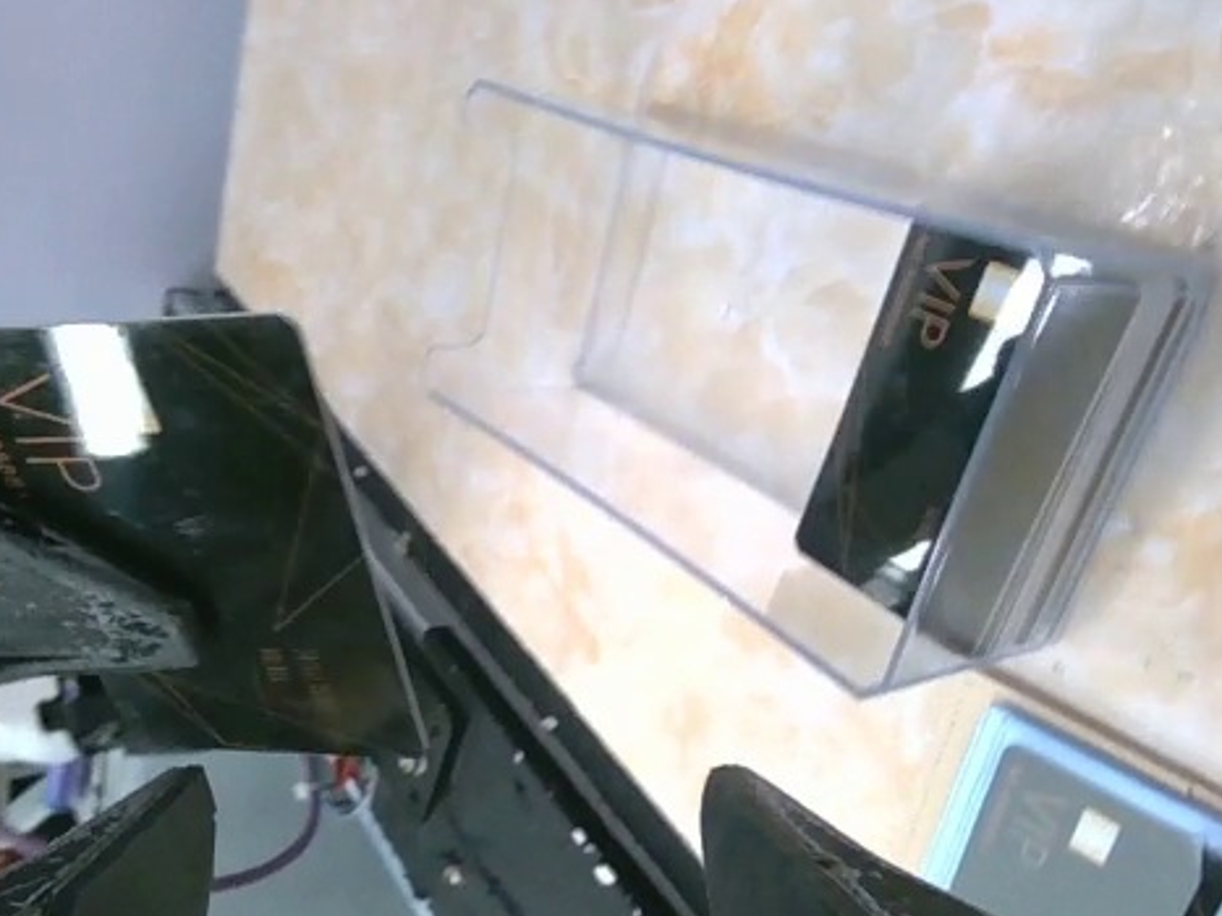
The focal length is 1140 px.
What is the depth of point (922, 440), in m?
0.253
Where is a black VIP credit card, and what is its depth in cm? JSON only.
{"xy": [945, 336], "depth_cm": 24.5}
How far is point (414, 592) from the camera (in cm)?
52.3
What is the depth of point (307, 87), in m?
0.548
